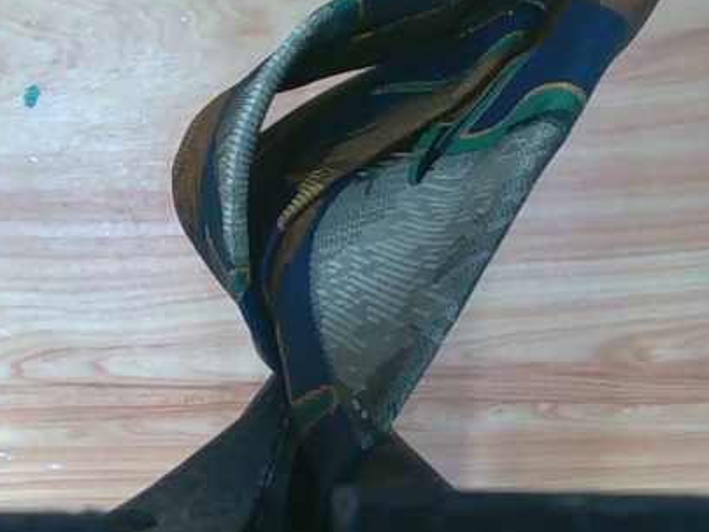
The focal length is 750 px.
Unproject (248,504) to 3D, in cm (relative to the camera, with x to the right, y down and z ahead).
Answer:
(-1.1, 2.5, 7.8)

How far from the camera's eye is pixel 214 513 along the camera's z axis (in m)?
0.075

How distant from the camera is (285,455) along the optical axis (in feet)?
0.310

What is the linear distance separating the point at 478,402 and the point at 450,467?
0.025 metres

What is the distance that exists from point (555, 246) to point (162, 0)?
0.124 metres

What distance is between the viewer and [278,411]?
0.113 meters

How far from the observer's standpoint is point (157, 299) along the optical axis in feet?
0.719

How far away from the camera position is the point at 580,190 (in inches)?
8.17

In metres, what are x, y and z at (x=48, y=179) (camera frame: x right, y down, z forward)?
(-0.084, -0.024, 0.208)

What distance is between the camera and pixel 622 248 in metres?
0.213

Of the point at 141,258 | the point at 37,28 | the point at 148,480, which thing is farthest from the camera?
the point at 148,480

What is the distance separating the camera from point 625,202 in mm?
208

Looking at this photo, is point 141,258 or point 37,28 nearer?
point 37,28

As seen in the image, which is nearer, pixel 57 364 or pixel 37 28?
pixel 37 28

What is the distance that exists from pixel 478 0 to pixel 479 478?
0.510 feet

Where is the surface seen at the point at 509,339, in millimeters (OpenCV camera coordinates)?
(46, 22, 223)

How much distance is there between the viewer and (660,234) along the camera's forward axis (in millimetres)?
211

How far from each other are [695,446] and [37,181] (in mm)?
212

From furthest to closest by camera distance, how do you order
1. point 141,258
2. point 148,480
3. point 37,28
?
point 148,480
point 141,258
point 37,28

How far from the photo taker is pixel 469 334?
0.729 feet

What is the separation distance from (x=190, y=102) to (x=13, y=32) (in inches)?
1.90

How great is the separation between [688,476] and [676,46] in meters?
0.133

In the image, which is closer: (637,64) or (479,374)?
(637,64)
